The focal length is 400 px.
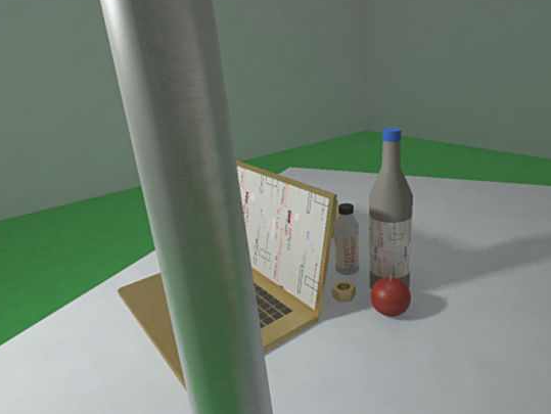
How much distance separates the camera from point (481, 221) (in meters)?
0.973

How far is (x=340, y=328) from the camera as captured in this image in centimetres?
65.8

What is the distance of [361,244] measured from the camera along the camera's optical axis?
3.029 ft

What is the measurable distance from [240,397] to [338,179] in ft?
3.797

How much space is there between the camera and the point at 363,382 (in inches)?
21.55

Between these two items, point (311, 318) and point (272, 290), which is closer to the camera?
point (311, 318)

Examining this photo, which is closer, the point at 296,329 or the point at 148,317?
the point at 296,329

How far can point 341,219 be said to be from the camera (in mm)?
777

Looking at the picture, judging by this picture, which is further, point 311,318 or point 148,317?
point 148,317

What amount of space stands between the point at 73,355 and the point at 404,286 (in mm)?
545

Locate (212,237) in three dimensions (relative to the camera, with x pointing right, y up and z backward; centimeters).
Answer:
(-3.7, -1.8, -24.4)

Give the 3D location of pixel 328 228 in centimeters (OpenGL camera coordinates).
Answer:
(8.6, -3.5, -63.9)

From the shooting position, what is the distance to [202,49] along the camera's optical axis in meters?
0.222

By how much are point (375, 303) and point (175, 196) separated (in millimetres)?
506

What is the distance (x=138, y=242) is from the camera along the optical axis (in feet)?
8.453

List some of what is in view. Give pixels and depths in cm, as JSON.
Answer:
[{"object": "bottle", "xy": [347, 240], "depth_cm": 78.1}, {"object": "nut", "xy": [343, 291], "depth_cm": 72.0}]

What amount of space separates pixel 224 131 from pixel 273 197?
52.1 cm

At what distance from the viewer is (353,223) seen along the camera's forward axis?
77.6 centimetres
